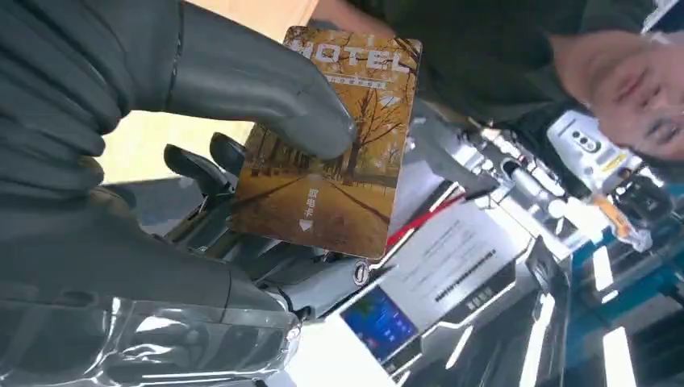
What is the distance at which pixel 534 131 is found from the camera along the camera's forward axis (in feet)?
5.478

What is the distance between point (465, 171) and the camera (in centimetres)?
310.2

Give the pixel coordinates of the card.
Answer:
(331, 161)
